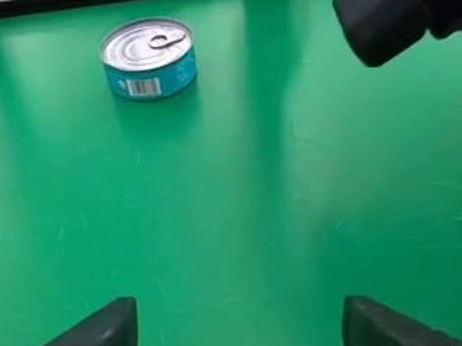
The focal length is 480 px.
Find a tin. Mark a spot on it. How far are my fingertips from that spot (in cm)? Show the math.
Where the fingertips would meet: at (238, 318), depth ≈ 10.9 cm
Tin: at (147, 49), depth ≈ 41.4 cm
Ahead = object depth - fingertip depth = 41.4 - 10.9 = 30.5 cm
Right of the fingertips ≈ -4.9 cm
Down from the fingertips ≈ -18.1 cm
Straight-line distance = √(ahead² + right² + down²) = √(30.5² + (-4.9)² + (-18.1)²) = 35.8 cm
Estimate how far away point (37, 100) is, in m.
0.45
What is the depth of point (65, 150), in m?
0.40
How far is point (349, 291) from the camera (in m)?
0.29
